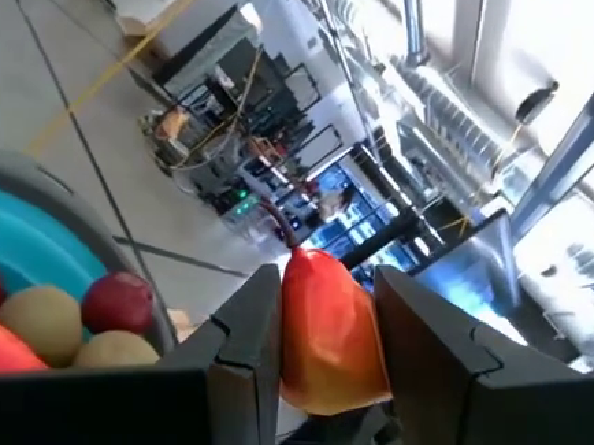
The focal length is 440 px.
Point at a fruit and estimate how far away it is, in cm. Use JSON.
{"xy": [37, 314], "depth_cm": 25.4}
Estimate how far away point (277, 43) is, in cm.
610.6
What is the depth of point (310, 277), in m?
0.098
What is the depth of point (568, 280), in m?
4.170
